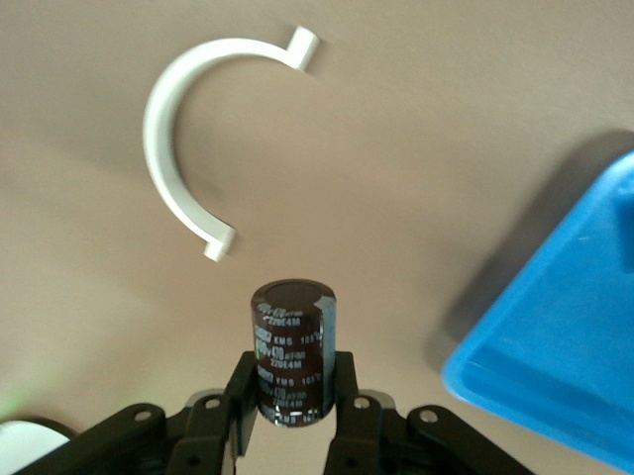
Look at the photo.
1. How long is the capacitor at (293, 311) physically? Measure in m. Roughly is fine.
0.05 meters
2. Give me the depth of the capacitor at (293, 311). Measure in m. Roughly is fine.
0.12 meters
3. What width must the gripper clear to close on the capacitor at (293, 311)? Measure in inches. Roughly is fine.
1 inch
